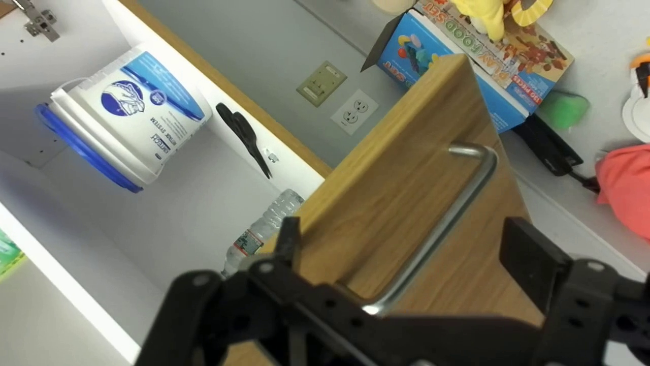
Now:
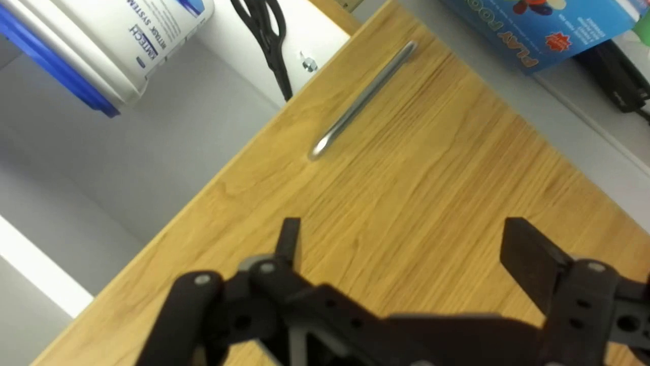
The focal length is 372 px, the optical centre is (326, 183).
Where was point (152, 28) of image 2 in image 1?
[166, 134]
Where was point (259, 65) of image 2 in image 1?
[245, 150]
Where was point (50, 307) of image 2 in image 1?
[83, 333]
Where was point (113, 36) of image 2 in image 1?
[139, 142]
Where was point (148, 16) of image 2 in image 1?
[163, 127]
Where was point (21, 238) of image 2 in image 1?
[74, 281]
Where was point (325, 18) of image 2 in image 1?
[274, 135]
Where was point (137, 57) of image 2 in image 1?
[155, 153]
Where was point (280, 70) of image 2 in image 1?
[258, 156]
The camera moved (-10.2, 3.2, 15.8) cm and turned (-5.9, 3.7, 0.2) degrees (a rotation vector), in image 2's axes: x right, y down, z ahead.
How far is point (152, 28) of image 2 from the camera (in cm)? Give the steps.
In image 1: (166, 134)
Lens distortion: small
Corrected for the turn = (166, 134) rotated by (5.9, -3.7, -0.2) degrees = (133, 93)
Disparity in y = 93 - 28 = 65 px
Pixels from centre = 93 - 183 = -90 px
Depth = (focal length · move down - pixels from centre · move ahead) / disparity = (372 · 3.2 - (-90) · 15.8) / 65 = (1190.4 - (-1422)) / 65 = 2612.4 / 65 = 40.2 cm
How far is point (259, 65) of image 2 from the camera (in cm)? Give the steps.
In image 1: (245, 150)
Lens distortion: small
Corrected for the turn = (245, 150) rotated by (5.9, -3.7, -0.2) degrees = (218, 110)
Disparity in y = 110 - 65 = 45 px
Pixels from centre = 110 - 183 = -73 px
Depth = (focal length · move down - pixels from centre · move ahead) / disparity = (372 · 3.2 - (-73) · 15.8) / 45 = (1190.4 - (-1153.4)) / 45 = 2343.8 / 45 = 52.1 cm
